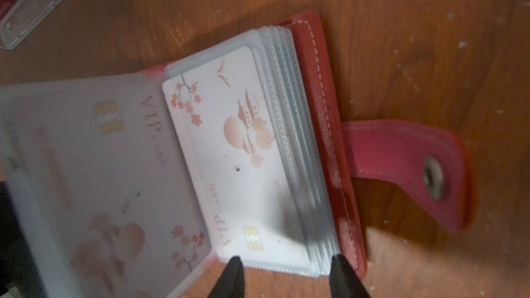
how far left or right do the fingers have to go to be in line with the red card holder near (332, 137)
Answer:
0.018 meters to the right
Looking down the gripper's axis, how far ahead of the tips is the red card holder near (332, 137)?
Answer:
about 0.025 meters
